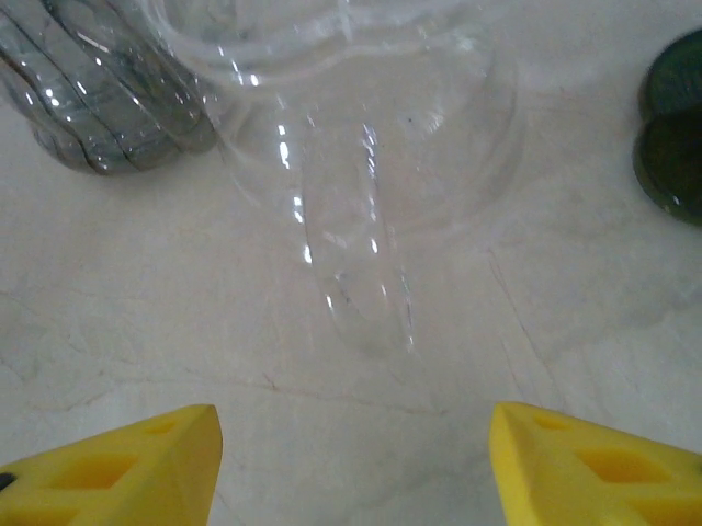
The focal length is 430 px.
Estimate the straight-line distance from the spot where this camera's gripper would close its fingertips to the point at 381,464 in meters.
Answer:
0.058

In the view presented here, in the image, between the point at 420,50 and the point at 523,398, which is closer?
the point at 523,398

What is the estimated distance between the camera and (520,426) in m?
0.078

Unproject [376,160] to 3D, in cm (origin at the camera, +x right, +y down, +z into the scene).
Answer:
(1.3, -4.2, 17.5)

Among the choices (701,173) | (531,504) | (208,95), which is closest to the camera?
(531,504)

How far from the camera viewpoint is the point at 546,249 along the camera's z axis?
0.490 feet

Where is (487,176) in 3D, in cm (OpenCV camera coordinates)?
(5.4, -3.3, 16.2)

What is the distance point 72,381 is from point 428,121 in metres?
0.181

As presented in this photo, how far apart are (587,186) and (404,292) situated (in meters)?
0.075

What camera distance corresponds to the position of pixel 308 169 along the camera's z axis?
0.595ft

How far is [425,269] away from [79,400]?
0.148 metres

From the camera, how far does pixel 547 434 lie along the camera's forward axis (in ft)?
0.243

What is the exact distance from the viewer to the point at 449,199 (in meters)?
0.163

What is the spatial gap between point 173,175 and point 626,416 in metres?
0.197

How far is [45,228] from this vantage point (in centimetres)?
20.5

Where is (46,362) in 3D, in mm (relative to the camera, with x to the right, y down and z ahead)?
(-128, 42, 182)

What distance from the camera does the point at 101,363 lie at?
17.6 centimetres

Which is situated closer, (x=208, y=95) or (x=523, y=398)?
(x=523, y=398)

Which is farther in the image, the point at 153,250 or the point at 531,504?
the point at 153,250

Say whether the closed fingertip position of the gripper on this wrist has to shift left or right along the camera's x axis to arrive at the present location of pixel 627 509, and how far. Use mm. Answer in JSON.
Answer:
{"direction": "right", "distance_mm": 35}

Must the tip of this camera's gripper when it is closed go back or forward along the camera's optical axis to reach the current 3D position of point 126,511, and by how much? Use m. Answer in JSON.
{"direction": "back", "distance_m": 0.035}

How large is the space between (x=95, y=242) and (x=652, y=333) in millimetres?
222

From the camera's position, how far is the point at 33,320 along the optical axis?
0.190 metres

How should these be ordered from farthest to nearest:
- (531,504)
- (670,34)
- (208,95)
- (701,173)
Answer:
(208,95) > (670,34) > (701,173) > (531,504)

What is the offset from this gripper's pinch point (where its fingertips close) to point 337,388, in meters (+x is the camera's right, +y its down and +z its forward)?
(-0.004, 0.008, 0.059)

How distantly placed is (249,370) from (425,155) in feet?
0.353

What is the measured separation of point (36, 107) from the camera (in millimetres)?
162
